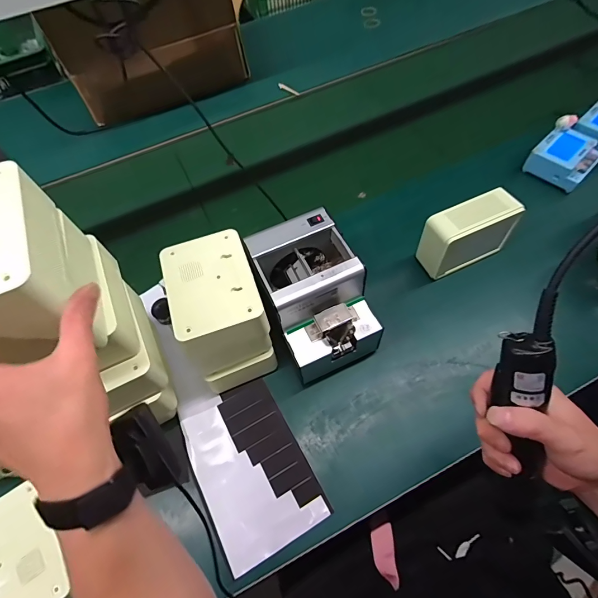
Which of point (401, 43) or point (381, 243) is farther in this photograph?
point (401, 43)

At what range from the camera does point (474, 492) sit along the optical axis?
1.718 feet

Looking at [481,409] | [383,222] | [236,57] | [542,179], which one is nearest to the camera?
[481,409]

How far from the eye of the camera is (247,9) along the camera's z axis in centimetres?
176.5

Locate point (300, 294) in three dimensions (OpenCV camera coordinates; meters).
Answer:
(0.002, -0.006, 0.449)

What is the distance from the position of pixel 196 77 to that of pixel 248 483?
3.056 ft

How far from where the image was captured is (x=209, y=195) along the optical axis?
0.77 meters

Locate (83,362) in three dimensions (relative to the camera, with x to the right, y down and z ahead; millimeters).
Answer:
(-156, 46, 263)

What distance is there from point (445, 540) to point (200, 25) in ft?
3.69

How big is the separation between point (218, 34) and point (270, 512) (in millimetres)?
978

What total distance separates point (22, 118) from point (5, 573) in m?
1.04

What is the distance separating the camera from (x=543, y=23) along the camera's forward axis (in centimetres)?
79.4

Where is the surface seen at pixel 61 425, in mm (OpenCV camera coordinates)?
(-154, 82, 236)

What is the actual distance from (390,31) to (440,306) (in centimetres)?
107.9

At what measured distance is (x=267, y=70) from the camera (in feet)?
3.78

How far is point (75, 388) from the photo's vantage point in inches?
9.88

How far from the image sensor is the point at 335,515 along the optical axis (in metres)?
0.45

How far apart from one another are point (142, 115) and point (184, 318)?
30.92 inches

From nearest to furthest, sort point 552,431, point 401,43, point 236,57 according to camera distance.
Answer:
point 552,431 < point 236,57 < point 401,43

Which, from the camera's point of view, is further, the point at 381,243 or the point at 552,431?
the point at 381,243

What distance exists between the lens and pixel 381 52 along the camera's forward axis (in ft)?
4.11

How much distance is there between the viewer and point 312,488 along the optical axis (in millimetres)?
465

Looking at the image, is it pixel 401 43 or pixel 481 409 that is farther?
pixel 401 43
